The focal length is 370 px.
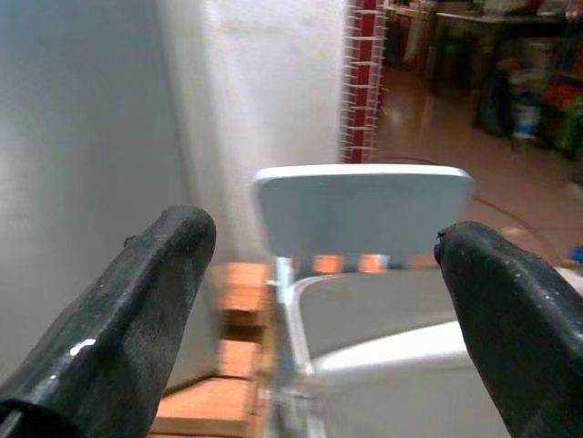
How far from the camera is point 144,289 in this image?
65 mm

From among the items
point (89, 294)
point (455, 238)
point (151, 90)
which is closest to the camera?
point (89, 294)

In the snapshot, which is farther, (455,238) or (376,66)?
(376,66)

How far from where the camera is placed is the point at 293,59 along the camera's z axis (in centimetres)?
80.7

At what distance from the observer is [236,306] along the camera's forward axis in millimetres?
885

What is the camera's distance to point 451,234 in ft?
0.314

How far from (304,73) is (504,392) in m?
0.822

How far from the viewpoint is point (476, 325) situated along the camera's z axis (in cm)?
8.3

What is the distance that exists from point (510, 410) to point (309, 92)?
0.827 meters

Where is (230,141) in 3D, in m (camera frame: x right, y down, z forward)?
(-0.149, -0.176, 0.901)

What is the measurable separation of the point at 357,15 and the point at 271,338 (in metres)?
0.735

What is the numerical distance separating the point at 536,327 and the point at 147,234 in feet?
0.259

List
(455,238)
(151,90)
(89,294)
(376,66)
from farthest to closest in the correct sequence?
(376,66) > (151,90) > (455,238) > (89,294)

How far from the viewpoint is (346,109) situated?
33.28 inches

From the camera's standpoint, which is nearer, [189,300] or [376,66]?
[189,300]

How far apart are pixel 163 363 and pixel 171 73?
45.0 cm

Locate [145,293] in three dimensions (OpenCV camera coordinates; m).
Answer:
(-0.026, 0.014, 0.065)

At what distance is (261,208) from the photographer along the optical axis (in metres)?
0.589

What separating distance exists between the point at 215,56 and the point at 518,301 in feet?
2.779

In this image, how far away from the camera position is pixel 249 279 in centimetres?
94.8

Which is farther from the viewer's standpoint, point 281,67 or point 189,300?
point 281,67

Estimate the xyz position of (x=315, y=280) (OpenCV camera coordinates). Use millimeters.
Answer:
(43, 118, 661)

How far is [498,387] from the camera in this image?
76 millimetres
